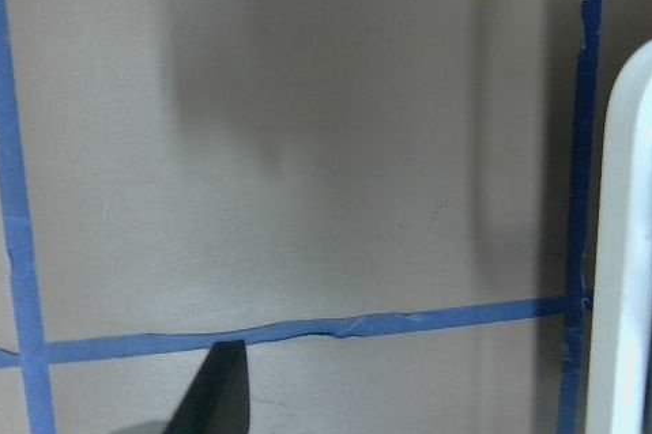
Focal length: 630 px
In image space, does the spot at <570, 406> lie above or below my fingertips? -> below
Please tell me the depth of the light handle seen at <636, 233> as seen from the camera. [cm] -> 16.8
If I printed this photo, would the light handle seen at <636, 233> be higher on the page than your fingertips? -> yes
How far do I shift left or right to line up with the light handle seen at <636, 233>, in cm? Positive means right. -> +5.4
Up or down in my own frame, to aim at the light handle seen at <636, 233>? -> up
